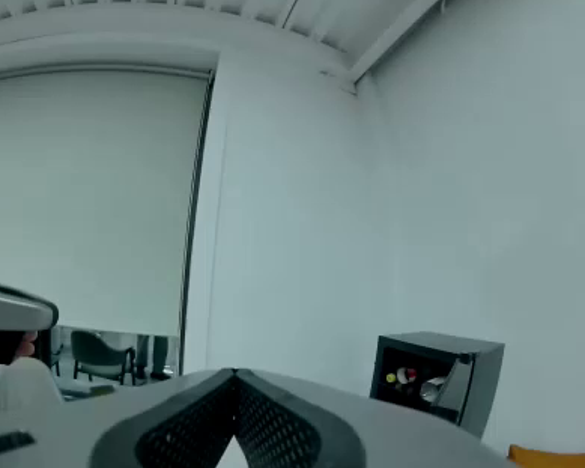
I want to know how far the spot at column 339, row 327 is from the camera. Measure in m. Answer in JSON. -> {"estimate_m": 1.179}
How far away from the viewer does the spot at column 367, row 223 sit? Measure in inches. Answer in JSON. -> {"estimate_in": 55.2}
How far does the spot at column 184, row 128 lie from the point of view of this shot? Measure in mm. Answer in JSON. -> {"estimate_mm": 1196}
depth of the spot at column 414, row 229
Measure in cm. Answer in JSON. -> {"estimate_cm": 120.2}
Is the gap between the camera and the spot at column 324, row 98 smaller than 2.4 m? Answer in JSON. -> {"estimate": true}
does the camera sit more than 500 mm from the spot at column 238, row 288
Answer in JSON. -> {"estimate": true}
